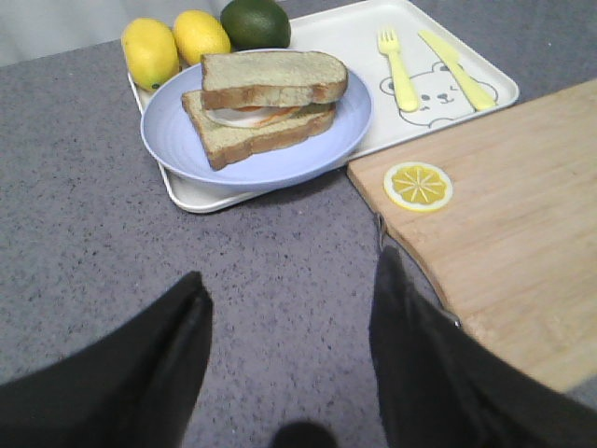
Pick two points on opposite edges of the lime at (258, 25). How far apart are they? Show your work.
Real size ~ 7.8 cm
Edge pixels: (222, 25), (289, 25)
Size in pixels = 289 - 222 = 67 px
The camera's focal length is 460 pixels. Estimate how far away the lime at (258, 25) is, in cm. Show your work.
Distance from the camera = focal length * real size / size in pixels = 460 * 7.8 / 67 = 53.6 cm
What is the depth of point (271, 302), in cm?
35.0
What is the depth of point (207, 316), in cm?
11.1
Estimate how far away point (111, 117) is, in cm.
51.1
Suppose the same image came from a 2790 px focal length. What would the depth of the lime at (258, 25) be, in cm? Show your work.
Distance from the camera = focal length * real size / size in pixels = 2790 * 7.8 / 67 = 324.8 cm
